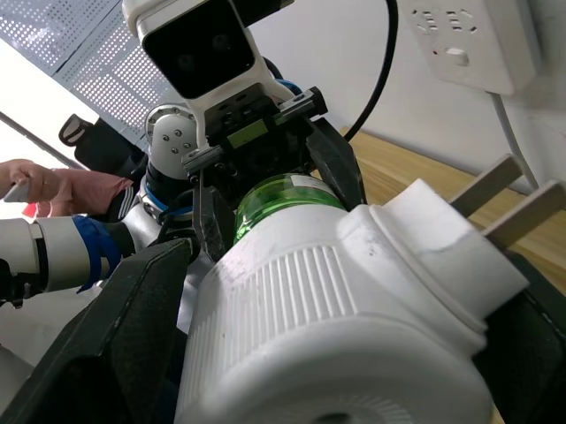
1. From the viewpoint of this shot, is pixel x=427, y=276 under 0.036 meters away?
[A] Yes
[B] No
[B] No
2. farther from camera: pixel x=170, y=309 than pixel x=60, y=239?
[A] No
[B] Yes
[A] No
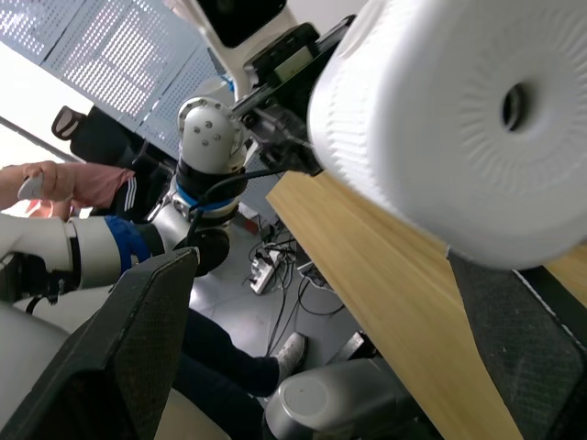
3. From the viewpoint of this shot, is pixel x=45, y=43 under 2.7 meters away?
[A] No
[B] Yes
[B] Yes
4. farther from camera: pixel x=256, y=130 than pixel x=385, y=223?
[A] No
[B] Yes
[A] No
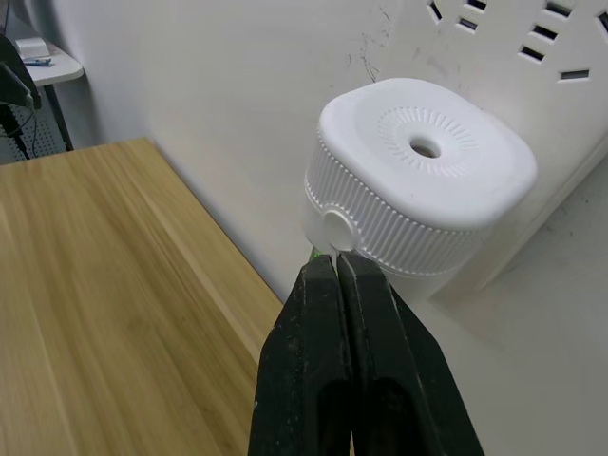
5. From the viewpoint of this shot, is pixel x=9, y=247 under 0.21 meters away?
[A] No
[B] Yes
[A] No
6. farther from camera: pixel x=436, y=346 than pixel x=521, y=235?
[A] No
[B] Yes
[A] No
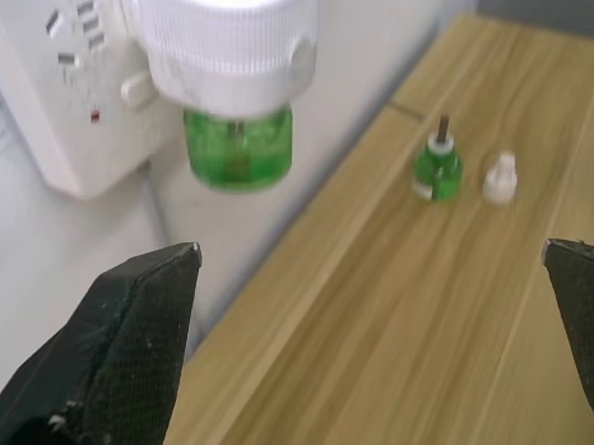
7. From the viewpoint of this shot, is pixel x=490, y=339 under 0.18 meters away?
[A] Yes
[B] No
[B] No
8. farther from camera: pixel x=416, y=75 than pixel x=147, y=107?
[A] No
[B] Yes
[B] Yes
